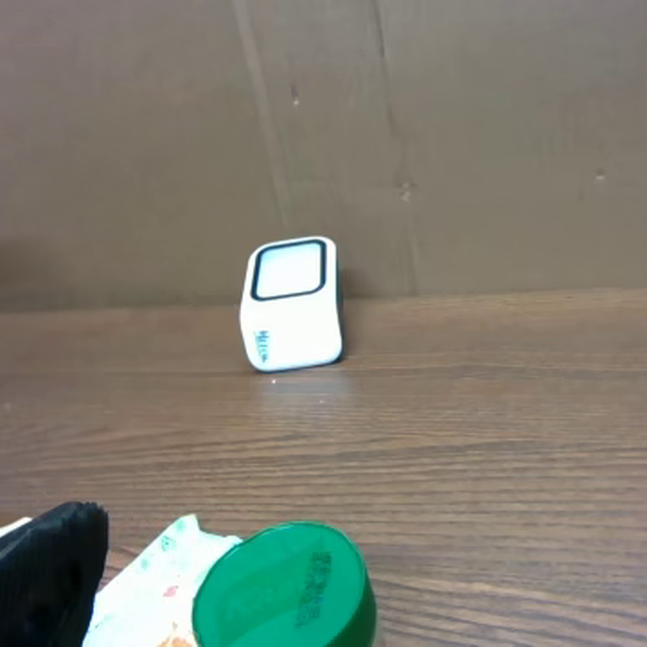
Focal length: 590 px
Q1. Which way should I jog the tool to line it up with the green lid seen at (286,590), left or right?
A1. For the green lid seen at (286,590), it's left.

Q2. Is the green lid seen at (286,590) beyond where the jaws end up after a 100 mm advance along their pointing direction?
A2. no

